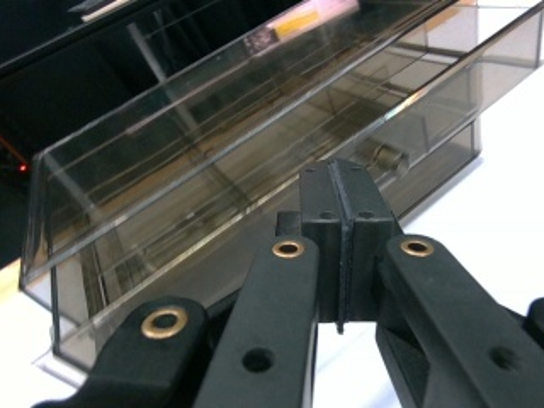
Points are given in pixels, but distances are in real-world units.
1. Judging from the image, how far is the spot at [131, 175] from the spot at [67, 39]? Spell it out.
eighty-four centimetres
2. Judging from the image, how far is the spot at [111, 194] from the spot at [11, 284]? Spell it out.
twenty-one centimetres
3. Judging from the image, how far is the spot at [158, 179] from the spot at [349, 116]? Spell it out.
fourteen centimetres
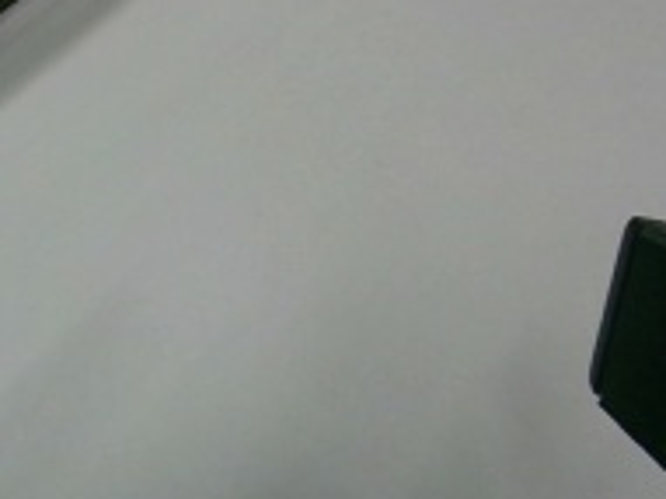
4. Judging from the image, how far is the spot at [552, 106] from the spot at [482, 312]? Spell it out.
six centimetres
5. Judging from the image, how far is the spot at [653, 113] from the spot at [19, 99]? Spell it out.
seventeen centimetres
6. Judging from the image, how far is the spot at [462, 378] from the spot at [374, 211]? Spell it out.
four centimetres
